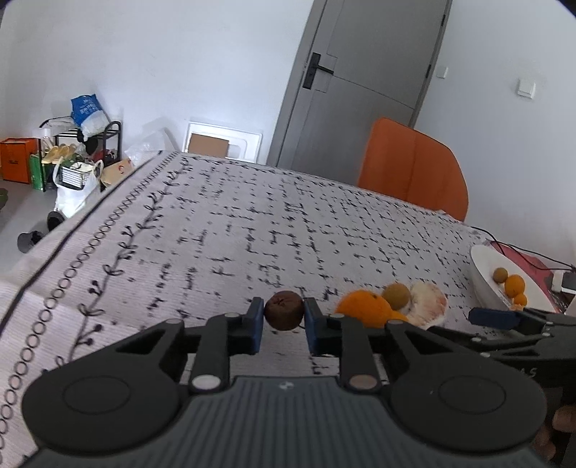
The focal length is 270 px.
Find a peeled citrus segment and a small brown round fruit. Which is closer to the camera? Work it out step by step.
Peeled citrus segment: pixel (428, 302), depth: about 22.7 cm
Small brown round fruit: pixel (284, 310), depth: about 13.0 cm
Depths: 13.0 < 22.7
Answer: small brown round fruit
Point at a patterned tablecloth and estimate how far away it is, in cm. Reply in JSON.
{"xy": [216, 252], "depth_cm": 22.5}
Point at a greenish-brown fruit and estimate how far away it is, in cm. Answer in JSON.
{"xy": [396, 296], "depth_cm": 22.1}
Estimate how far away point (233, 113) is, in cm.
146.6
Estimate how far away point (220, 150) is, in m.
1.527
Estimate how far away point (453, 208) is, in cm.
77.9
